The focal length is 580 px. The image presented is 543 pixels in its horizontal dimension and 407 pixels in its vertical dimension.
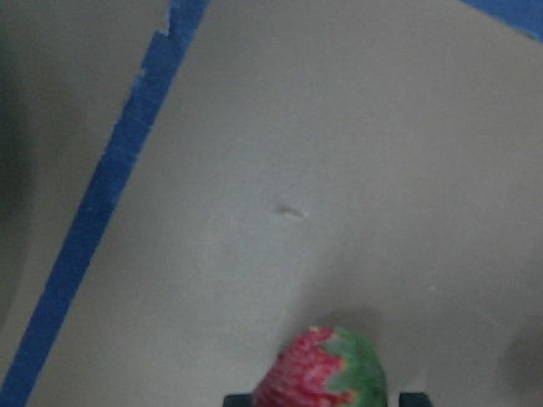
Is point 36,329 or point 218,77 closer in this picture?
point 218,77

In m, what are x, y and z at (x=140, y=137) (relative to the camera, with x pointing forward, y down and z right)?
(0.161, -0.018, -0.036)

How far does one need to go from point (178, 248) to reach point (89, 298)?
33 millimetres

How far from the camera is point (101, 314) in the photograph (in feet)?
0.57

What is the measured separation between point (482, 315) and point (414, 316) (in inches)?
0.71

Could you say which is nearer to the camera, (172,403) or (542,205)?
(542,205)

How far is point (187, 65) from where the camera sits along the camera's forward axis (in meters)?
0.15

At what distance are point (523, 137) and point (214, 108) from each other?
0.260ft

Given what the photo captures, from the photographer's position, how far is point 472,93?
0.14 meters

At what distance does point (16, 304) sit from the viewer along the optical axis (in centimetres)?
17.6

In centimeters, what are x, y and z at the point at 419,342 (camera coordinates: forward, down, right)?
(15.7, 3.8, 4.1)

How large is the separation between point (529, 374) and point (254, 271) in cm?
8.0

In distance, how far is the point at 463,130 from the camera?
14.6cm

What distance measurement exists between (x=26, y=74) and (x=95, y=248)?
52 mm

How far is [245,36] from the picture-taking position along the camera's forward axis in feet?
0.50

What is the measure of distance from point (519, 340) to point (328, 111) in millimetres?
80

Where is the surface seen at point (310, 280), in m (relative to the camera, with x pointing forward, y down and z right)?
(0.160, 0.021, 0.011)

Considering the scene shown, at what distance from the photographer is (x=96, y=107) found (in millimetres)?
161

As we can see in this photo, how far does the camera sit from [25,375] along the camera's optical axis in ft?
0.59

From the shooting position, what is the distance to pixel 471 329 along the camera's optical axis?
0.506 ft
